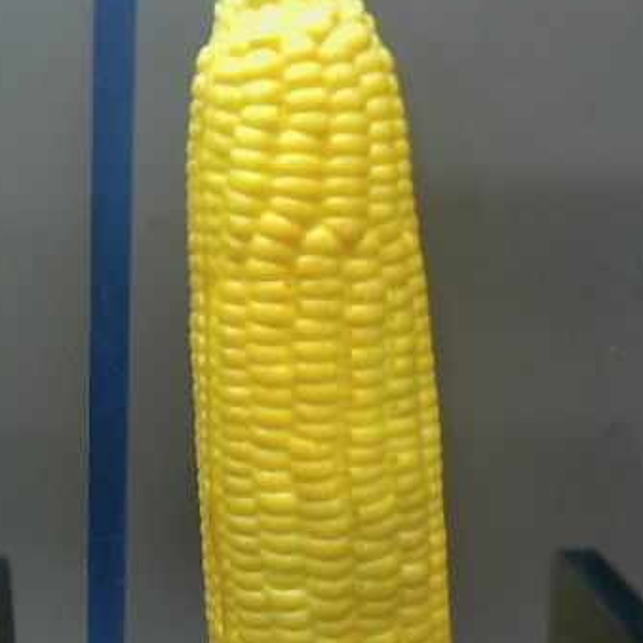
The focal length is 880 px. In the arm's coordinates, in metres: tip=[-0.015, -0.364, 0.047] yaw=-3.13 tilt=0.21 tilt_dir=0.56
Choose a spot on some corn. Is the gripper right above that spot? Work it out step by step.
Corn: pixel (311, 341)
Where the gripper would land: (274, 566)
Offset right in the picture: about 0.005 m
Offset up in the picture: about 0.043 m
Picture right, in the arm's axes = (cos(yaw), sin(yaw)) = (cos(-3.13), sin(-3.13)) = (-1.000, -0.012)
Picture up, in the arm's axes = (-sin(yaw), cos(yaw)) = (0.012, -1.000)
Move = offset right * picture right + offset up * picture up = 0.005 * (-1.000, -0.012) + 0.043 * (0.012, -1.000) = (-0.004, -0.043) m
Goal = tip + move = (-0.015, -0.364) + (-0.004, -0.043) = (-0.019, -0.407) m
Length of the move = sqrt((-0.004)^2 + (-0.043)^2) = 0.043 m
Lined up (within 0.02 m)? 0.043 >= 0.02, so no
